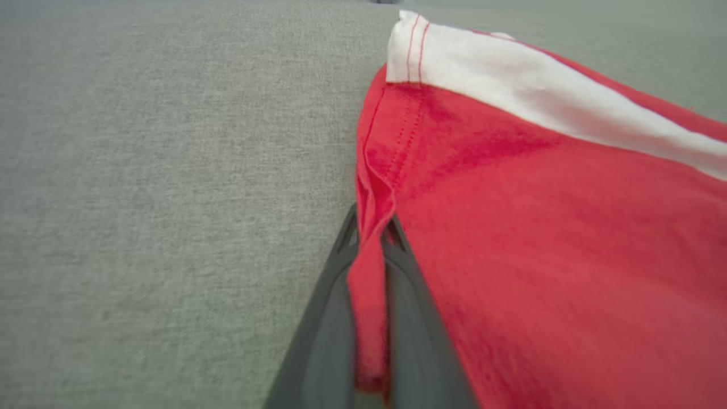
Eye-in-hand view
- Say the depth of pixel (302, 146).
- From the lens, pixel (302, 146) is about 12.1 centimetres away.
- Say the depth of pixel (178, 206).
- From the lens, pixel (178, 206) is about 10.2 centimetres away.
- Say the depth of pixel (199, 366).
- From the lens, pixel (199, 366) is about 7.9 centimetres away.
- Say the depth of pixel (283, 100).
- From the lens, pixel (283, 100) is about 13.5 centimetres away.
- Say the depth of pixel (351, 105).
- From the lens, pixel (351, 105) is about 13.7 centimetres away.
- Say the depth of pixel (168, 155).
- From the lens, pixel (168, 155) is about 11.3 centimetres away.
